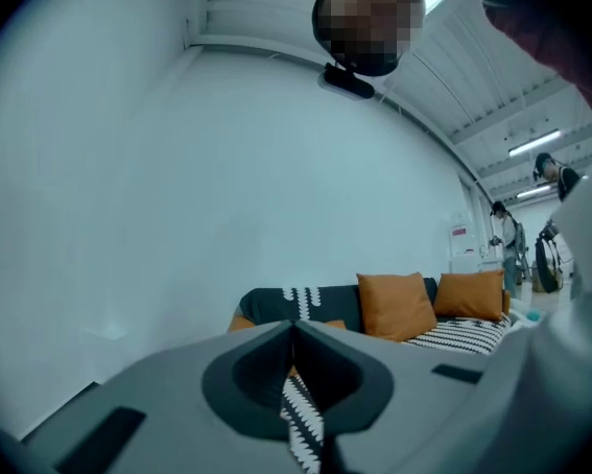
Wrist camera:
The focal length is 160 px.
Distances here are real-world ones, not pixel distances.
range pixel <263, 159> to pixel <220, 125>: 14.3 inches.
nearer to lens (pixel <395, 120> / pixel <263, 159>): Pixel <263, 159>.
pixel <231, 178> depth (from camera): 29.5 inches.
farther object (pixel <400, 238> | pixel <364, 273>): Pixel <400, 238>.
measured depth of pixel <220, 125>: 31.2 inches.
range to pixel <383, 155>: 47.4 inches.
